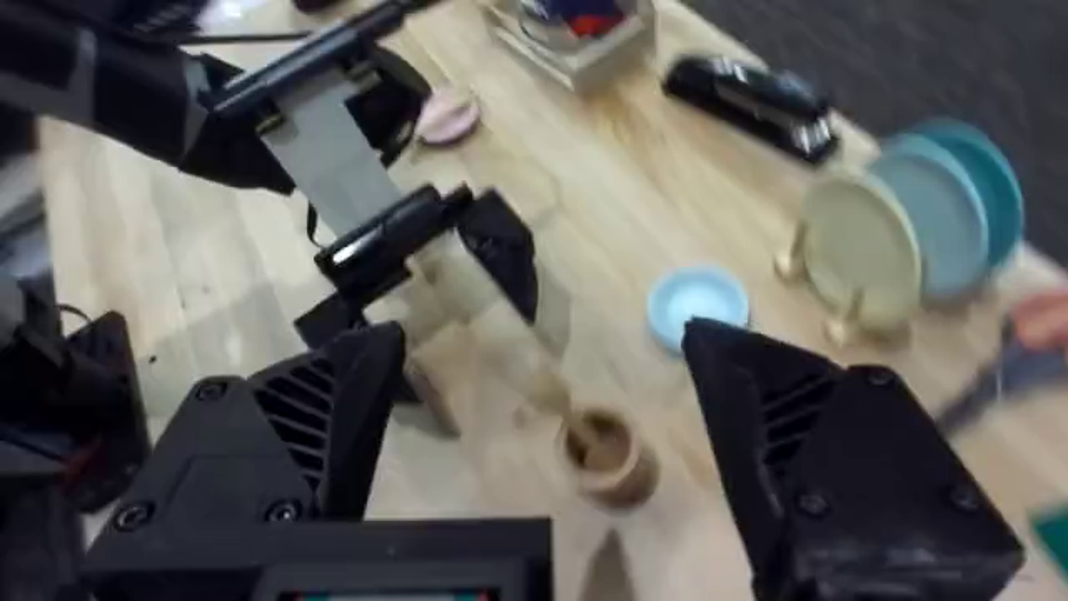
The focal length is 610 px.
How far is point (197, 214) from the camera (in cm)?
63.9
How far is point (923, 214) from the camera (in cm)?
40.5
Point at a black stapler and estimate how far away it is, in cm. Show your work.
Pixel: (761, 99)
Edge pixels: (680, 58), (837, 137)
Apparent span = √((837 − 680)² + (137 − 58)²) = 176 px
Real span ≈ 16.0 cm
Depth = focal length × real span / apparent span = 610 × 16.0 / 176 = 55.5 cm
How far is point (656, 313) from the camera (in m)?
0.496
